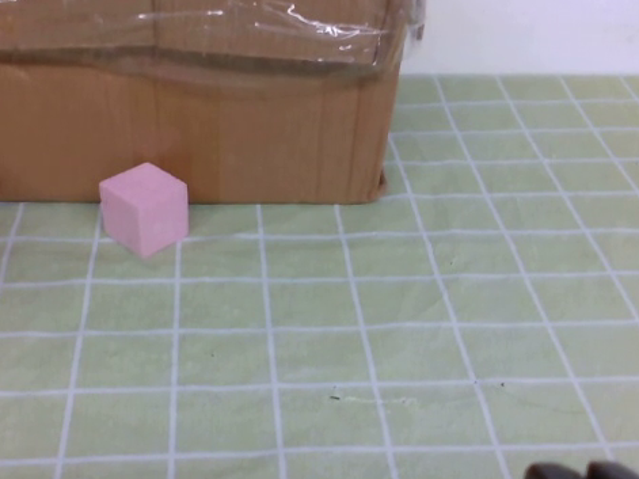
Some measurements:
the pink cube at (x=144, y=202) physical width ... 5.4 centimeters
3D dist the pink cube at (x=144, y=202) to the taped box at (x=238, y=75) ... 8.7 centimeters
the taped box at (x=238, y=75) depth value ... 45.0 centimeters
